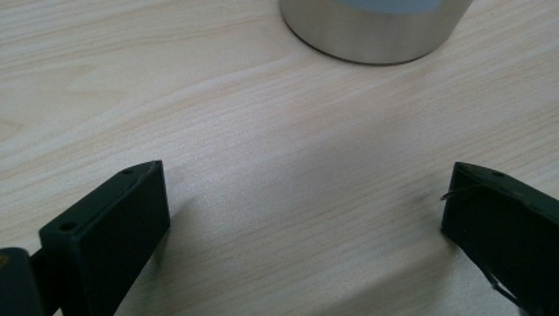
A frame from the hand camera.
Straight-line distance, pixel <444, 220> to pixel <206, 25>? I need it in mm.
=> 137 millimetres
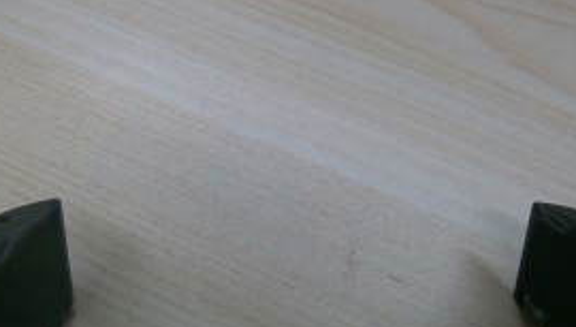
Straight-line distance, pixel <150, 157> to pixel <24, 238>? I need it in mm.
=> 50 millimetres
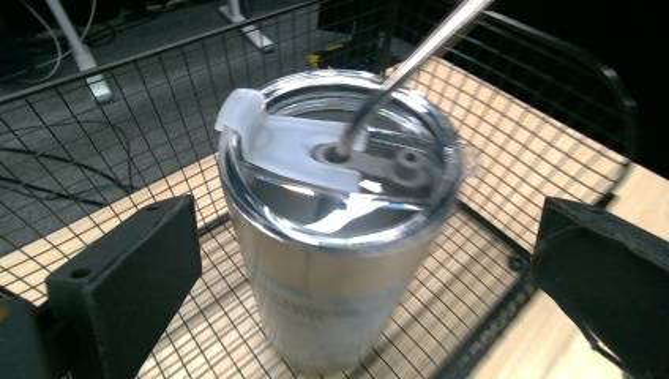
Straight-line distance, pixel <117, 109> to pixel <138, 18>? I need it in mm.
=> 755 millimetres
